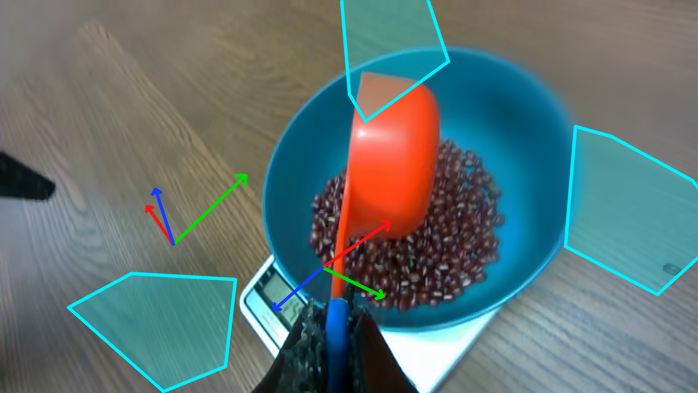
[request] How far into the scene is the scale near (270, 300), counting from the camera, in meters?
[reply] Roughly 0.281 m.
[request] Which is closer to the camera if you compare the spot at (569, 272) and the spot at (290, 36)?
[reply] The spot at (569, 272).
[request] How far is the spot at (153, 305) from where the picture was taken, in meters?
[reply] Roughly 0.338 m.
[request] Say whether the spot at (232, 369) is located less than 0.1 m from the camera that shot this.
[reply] No.
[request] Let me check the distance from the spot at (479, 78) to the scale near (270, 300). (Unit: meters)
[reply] Roughly 0.220 m.
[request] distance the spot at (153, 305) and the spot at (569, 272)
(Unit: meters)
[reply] Roughly 0.354 m.
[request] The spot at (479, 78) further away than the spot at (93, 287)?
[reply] No.
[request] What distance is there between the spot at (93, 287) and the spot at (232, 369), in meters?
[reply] Roughly 0.205 m.
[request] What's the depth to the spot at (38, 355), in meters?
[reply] Roughly 0.360 m.
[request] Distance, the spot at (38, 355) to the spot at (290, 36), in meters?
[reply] Roughly 0.451 m.
